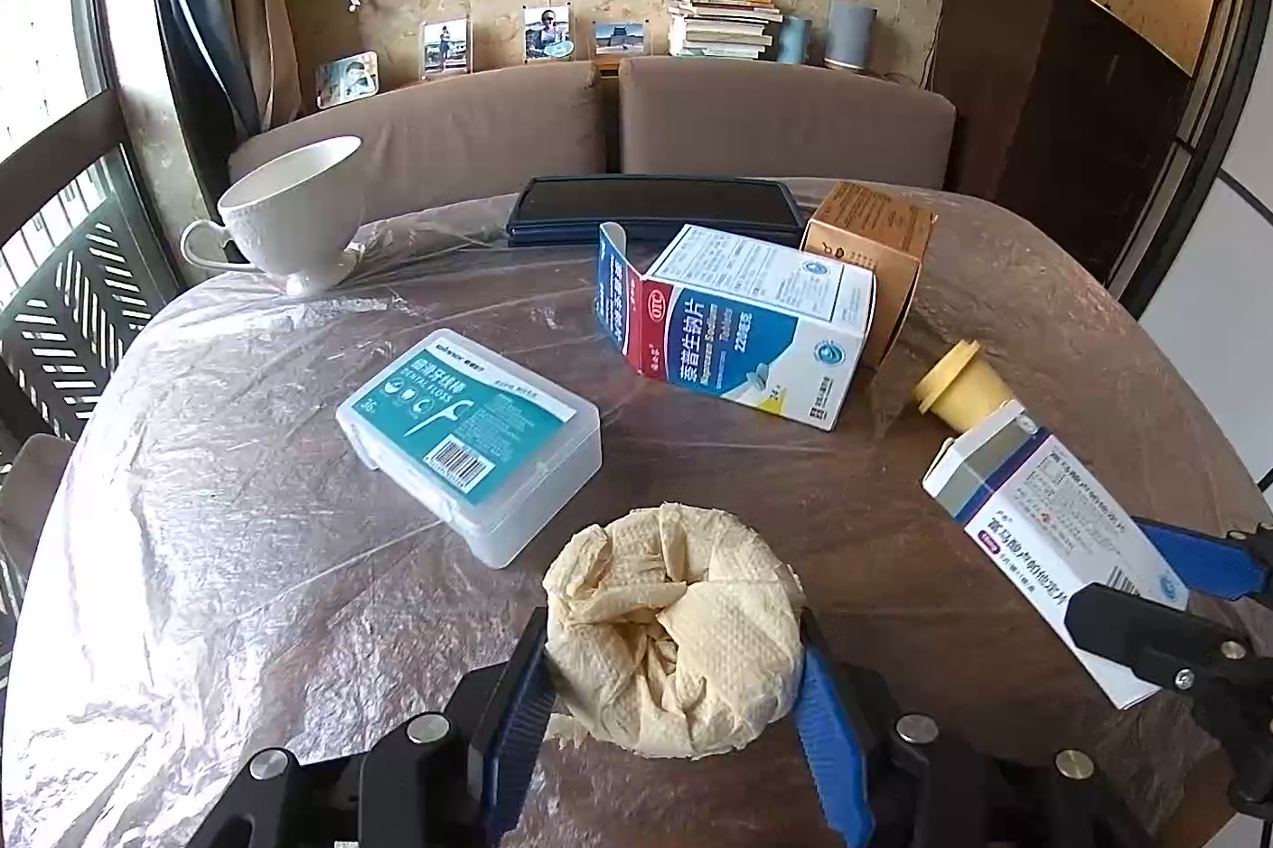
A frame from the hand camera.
Turning the image 90 degrees counterclockwise, in which half would the white cup at x=290, y=207 land, top or bottom? Bottom
Which way, left or right, should you tell someone standing behind the camera and facing the same way to turn so the brown cardboard box at x=883, y=252 is straight ahead? Right
